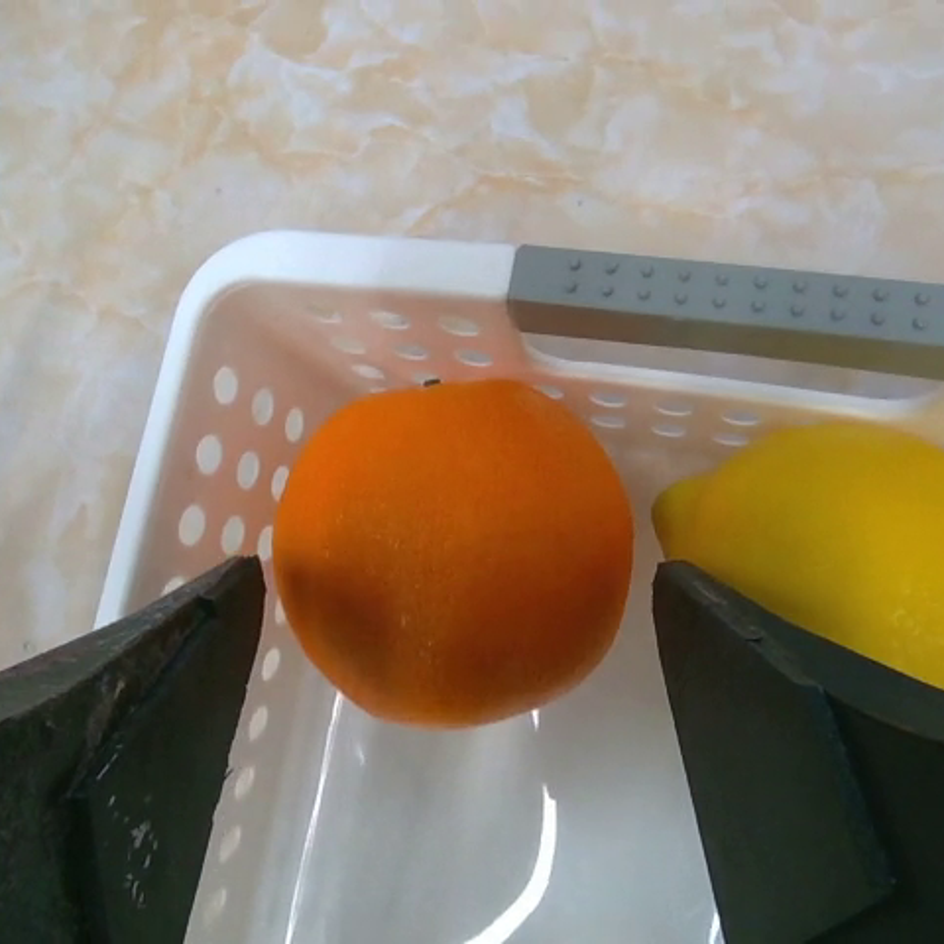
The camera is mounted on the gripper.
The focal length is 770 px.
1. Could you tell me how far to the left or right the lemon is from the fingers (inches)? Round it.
Right 3 inches.
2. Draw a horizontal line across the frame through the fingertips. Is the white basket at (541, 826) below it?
Yes.
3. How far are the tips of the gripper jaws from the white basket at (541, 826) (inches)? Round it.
3 inches.
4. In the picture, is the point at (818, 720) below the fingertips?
Yes.
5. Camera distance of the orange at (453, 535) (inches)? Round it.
5 inches.
